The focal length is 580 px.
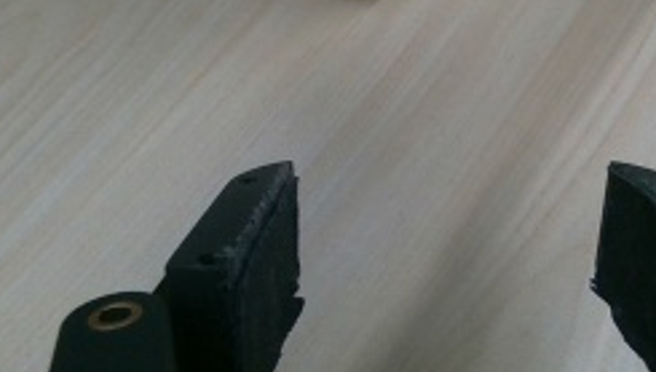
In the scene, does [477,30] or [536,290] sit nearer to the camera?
[536,290]

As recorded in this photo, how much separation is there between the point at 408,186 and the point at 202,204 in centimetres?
5.8

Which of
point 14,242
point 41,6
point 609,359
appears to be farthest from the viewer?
point 41,6

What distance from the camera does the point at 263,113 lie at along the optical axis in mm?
175

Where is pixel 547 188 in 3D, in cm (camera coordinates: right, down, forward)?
(6.2, 0.1, 15.7)

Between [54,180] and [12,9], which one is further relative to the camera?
[12,9]

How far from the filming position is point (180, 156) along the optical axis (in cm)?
17.3

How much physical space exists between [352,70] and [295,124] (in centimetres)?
2.4

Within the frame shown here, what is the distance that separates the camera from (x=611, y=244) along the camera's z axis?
0.305 feet

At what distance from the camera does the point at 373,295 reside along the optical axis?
153 mm

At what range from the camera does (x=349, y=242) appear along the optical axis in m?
0.158

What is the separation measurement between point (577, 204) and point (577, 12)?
6.6 cm

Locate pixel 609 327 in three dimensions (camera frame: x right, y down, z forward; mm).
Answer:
(72, 37, 143)

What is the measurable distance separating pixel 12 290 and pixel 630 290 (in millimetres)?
152

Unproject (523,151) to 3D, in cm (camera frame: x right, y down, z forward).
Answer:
(5.7, -1.0, 16.2)

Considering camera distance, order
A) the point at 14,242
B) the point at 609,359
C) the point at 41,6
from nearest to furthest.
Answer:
the point at 609,359, the point at 14,242, the point at 41,6

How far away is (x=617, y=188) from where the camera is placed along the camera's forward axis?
0.296 ft

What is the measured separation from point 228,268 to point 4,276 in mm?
121

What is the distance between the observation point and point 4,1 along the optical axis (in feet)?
0.655

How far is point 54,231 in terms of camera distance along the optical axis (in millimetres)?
169

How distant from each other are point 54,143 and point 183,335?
5.00 inches

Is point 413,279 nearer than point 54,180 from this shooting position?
Yes

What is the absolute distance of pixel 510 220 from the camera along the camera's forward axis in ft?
0.509
